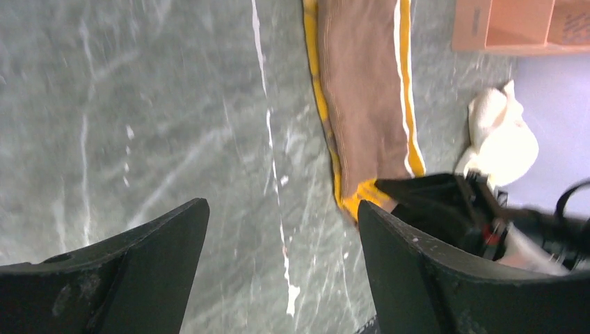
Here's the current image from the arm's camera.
(1) Is it the case that the spot at column 99, row 316 is closer to the camera than the spot at column 188, row 159? Write 1 for yes and 0 for no.
Solution: 1
(2) Can you tell how far the spot at column 211, row 301 is from the camera? I need it in centimeters. Tell me briefly.
Solution: Its depth is about 24.4 centimeters.
(3) need distance the spot at column 387, row 305 to the spot at column 188, row 159
I need it in centimeters. Tell me briefly.
Solution: About 15.7 centimeters, straight-line.
(4) What's the distance between the spot at column 99, row 316 and the spot at column 211, row 301? I need it in centimeters. Tell me briefly.
Solution: Looks like 19.3 centimeters.
(5) need distance the spot at column 368, row 184 to the spot at column 171, row 294
I need it in centimeters. Tell me briefly.
Solution: Approximately 23.9 centimeters.
(6) Work out which of the spot at column 171, row 294 and the spot at column 436, row 270 is closer to the camera. Tell me briefly.
Solution: Closer: the spot at column 436, row 270
(7) Is the spot at column 368, row 184 nearer to the camera than the spot at column 387, row 305, or the other way round? Tell me briefly.
Solution: The spot at column 387, row 305, by the look of it.
